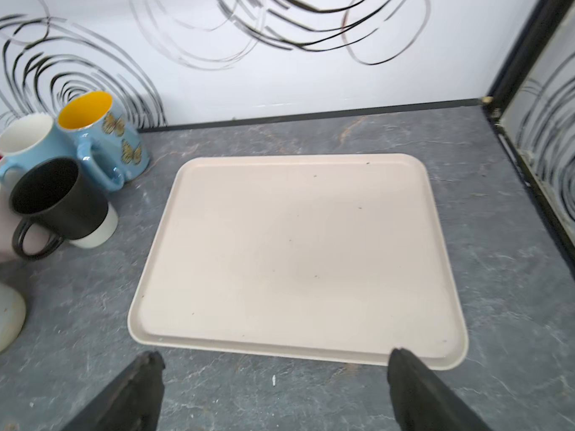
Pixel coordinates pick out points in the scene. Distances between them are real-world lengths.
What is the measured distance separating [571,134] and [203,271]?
0.53 metres

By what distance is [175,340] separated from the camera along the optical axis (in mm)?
330

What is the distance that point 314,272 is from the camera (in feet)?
1.18

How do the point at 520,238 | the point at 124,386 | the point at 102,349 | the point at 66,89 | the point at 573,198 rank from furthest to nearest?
the point at 66,89 → the point at 573,198 → the point at 520,238 → the point at 102,349 → the point at 124,386

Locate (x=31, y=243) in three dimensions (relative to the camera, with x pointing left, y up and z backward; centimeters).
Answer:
(32.6, -3.3, -34.7)

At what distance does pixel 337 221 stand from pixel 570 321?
0.850 feet

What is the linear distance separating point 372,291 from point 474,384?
0.12m

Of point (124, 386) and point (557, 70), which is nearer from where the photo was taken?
point (124, 386)

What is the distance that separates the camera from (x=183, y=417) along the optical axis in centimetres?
29.6

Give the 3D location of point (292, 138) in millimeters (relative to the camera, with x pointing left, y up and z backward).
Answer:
(-8, 125, -483)

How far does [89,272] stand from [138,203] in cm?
11.4

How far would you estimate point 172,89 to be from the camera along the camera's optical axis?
510 mm

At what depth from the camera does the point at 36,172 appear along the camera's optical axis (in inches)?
14.19

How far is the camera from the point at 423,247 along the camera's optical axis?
1.188 feet

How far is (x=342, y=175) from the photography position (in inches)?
16.91

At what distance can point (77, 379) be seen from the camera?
1.056 ft

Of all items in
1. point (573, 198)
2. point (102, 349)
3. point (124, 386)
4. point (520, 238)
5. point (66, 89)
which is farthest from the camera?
point (66, 89)

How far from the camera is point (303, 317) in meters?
0.33

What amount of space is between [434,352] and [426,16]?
42.4 centimetres

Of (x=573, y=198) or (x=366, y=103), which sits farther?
(x=366, y=103)

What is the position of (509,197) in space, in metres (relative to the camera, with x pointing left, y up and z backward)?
(-0.296, 0.023, -0.390)

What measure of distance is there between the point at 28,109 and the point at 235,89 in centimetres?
43.4

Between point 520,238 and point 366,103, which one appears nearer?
point 520,238
